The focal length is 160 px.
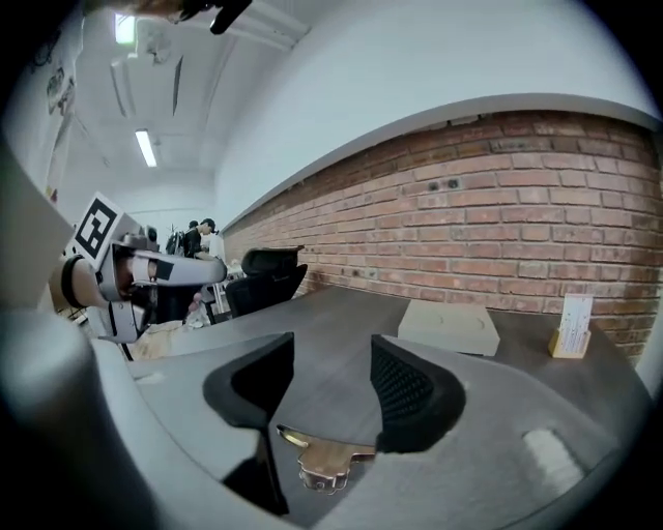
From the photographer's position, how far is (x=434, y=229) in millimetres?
506

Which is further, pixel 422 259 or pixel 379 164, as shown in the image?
pixel 379 164

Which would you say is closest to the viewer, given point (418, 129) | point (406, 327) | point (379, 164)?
point (406, 327)

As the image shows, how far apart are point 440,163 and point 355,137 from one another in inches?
13.14

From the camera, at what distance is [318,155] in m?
0.670

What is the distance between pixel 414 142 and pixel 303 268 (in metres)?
0.847

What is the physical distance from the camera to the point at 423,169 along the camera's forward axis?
489mm

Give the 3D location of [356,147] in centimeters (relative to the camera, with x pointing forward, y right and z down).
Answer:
(58.3, 11.2, -48.7)

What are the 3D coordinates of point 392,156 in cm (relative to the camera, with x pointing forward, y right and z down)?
(56.0, 25.6, -43.5)

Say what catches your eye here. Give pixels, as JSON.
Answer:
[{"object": "red brick wall", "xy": [497, 207]}]

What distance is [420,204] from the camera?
527mm

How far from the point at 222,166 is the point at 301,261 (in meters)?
2.786

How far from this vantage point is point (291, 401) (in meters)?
0.220

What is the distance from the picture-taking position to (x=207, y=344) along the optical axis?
0.369 metres

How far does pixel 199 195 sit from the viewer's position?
310.0 centimetres

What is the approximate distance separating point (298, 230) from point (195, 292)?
38.22 inches

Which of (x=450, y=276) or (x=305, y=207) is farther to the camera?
(x=305, y=207)

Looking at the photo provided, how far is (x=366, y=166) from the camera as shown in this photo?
2.135ft
